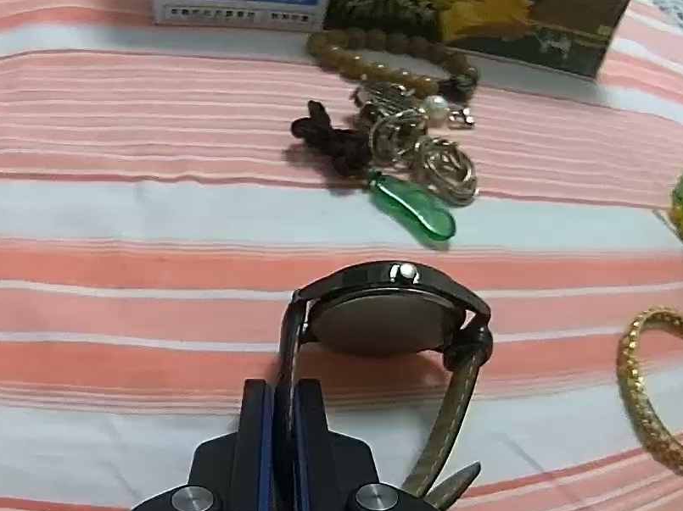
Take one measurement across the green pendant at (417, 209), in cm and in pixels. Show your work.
Physical span ≈ 3.6 cm
Edges: (372, 174), (452, 236)
Span in the image = √((452 − 372)² + (236 − 174)²) = 101 px
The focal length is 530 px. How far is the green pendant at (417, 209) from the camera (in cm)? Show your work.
Distance = focal length × physical span ÷ span in the image = 530 × 3.6 ÷ 101 = 18.9 cm
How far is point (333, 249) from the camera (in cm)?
16.6
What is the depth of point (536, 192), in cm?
19.9
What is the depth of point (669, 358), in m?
0.156
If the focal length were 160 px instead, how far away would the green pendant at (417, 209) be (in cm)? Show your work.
Distance = focal length × physical span ÷ span in the image = 160 × 3.6 ÷ 101 = 5.7 cm
